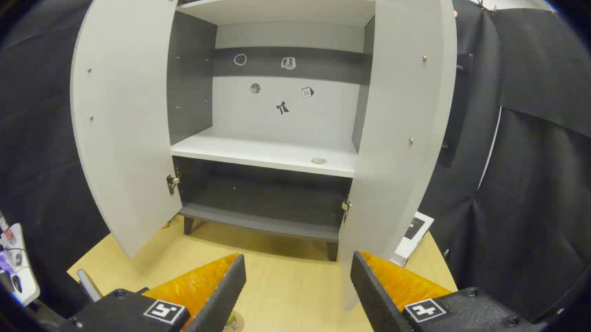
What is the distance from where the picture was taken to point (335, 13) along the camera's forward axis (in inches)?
17.00

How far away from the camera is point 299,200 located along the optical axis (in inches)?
27.85

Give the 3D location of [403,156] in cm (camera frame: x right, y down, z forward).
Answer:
(12.2, -1.3, 22.5)

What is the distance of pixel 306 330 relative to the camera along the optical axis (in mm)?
360

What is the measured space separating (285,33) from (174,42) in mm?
323

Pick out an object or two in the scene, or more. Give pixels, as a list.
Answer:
- coaster (230, 324)

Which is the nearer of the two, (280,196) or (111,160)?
(111,160)

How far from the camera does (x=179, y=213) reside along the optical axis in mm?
577

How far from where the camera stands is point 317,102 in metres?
0.624

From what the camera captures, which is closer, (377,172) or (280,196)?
(377,172)

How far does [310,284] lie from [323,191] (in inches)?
14.64

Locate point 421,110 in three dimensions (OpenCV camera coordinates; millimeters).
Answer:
(125, -63, 187)

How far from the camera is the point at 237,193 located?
701 millimetres

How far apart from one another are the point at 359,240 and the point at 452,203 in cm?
90.8

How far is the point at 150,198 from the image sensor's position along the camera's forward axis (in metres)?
0.444

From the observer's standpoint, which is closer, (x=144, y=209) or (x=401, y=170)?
(x=401, y=170)

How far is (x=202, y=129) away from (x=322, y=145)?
1.244ft

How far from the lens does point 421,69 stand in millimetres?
176
